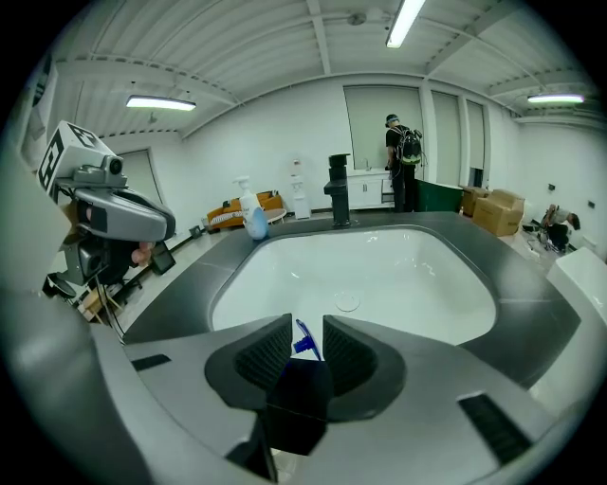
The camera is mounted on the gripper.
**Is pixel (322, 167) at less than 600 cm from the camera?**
yes

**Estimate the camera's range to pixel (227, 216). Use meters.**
I'd say 2.942 m.

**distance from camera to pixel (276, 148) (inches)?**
Maybe 101.9 in.

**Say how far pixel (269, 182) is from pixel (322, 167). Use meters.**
About 1.194 m.

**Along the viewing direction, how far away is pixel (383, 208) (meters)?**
About 2.612 m.

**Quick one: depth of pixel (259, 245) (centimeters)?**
37.9 cm, roughly.

